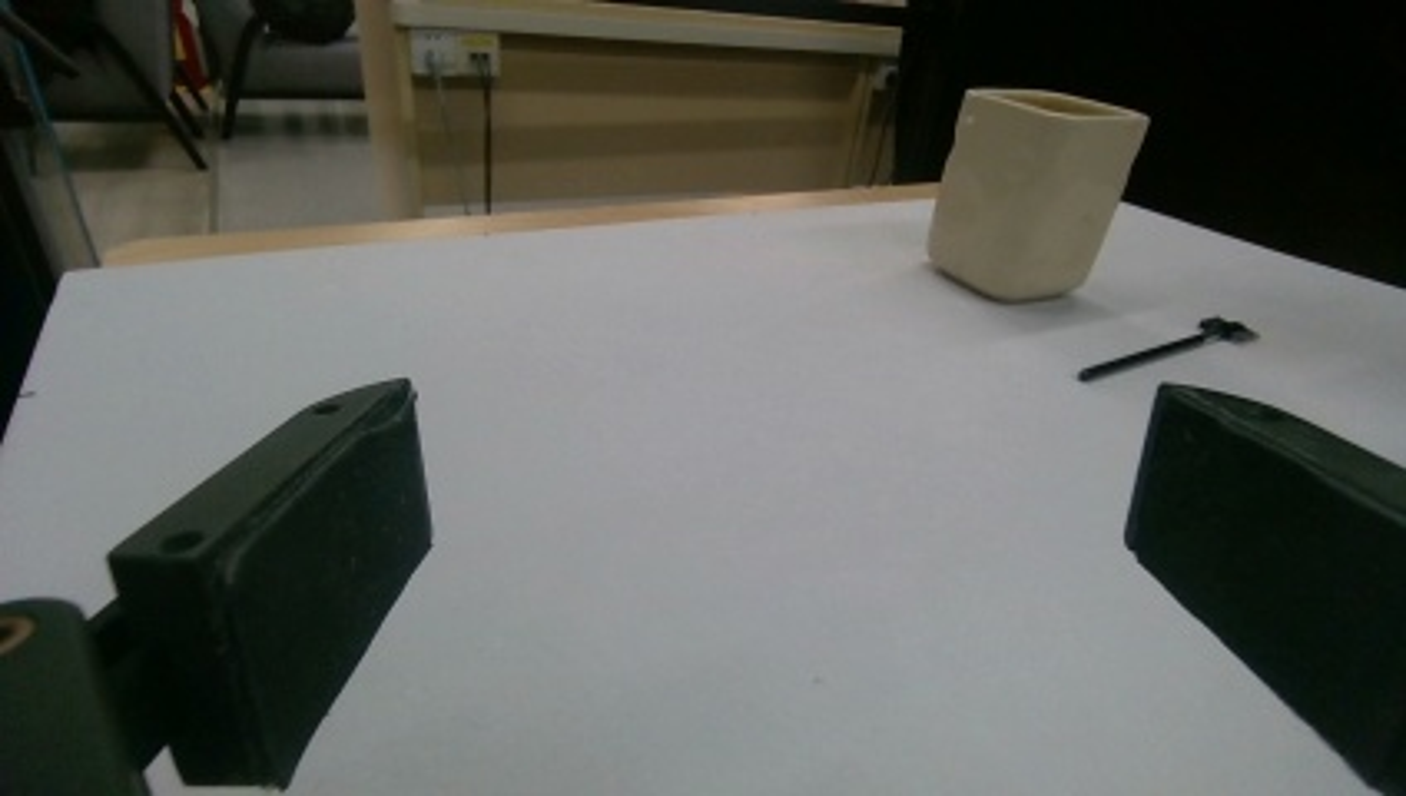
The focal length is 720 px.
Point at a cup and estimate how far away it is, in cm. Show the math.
Pixel: (1032, 194)
Edges: (942, 172), (1112, 218)
Span in pixels = √((1112 − 942)² + (218 − 172)²) = 176 px
Real span ≈ 9.9 cm
Depth = focal length × real span ÷ span in pixels = 720 × 9.9 ÷ 176 = 40.5 cm
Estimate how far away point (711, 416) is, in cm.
29.5
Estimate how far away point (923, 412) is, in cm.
31.3
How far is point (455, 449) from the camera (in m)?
0.259
